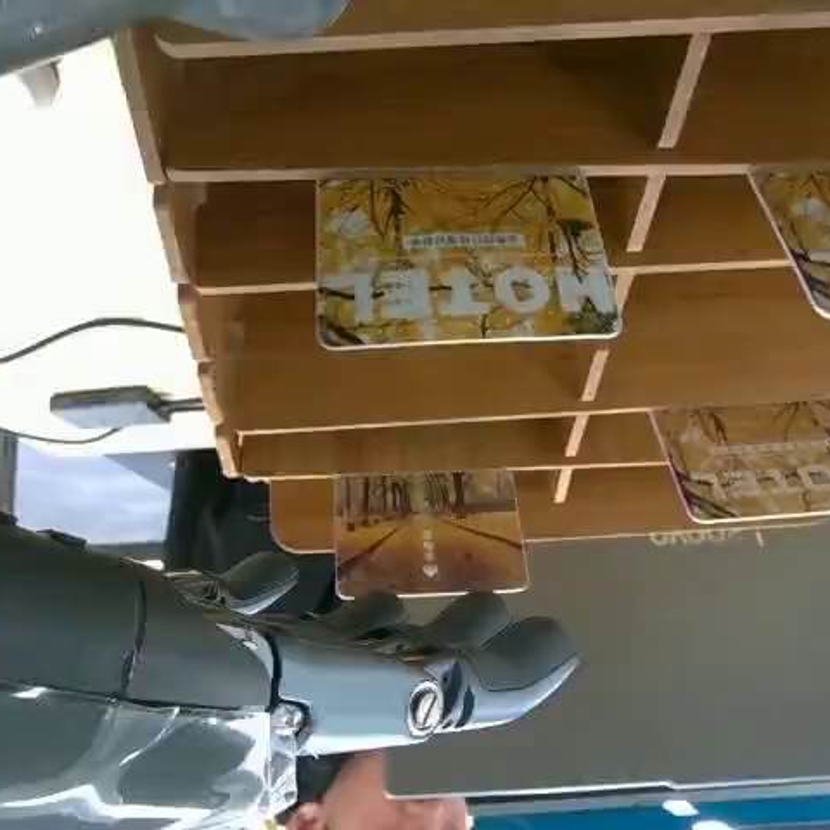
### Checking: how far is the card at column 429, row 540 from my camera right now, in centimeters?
21.9 centimeters

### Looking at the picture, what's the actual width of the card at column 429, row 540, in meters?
0.037 meters

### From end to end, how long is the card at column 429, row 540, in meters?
0.054 meters

